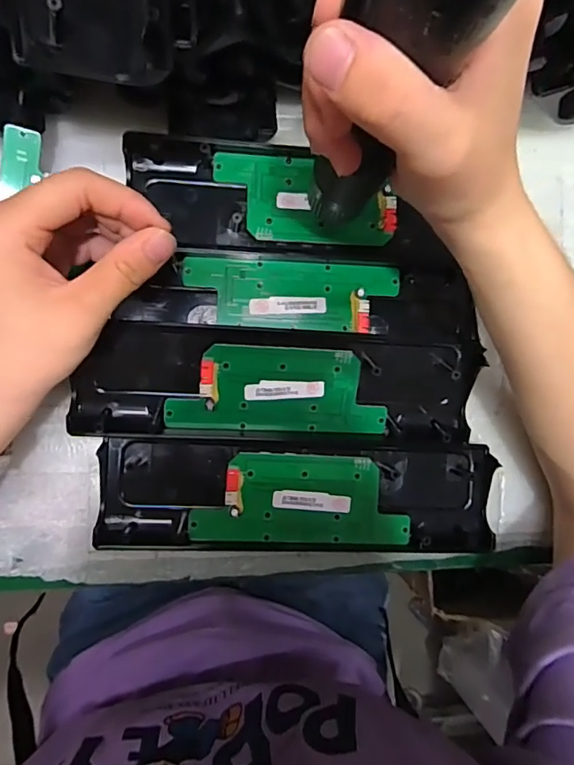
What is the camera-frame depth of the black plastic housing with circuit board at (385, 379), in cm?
30.6
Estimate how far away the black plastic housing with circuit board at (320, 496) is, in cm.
31.2
